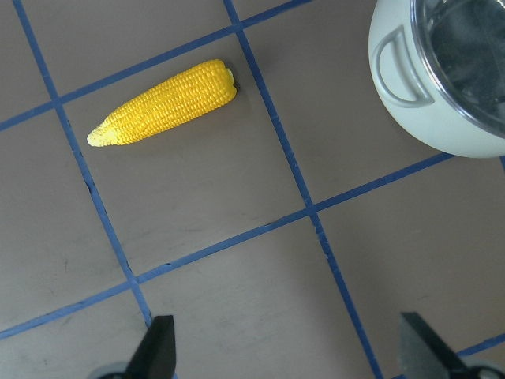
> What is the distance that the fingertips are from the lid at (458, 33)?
roughly 378 millimeters
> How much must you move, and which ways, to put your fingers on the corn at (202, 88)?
left: 69 millimeters, up: 143 millimeters and forward: 253 millimeters
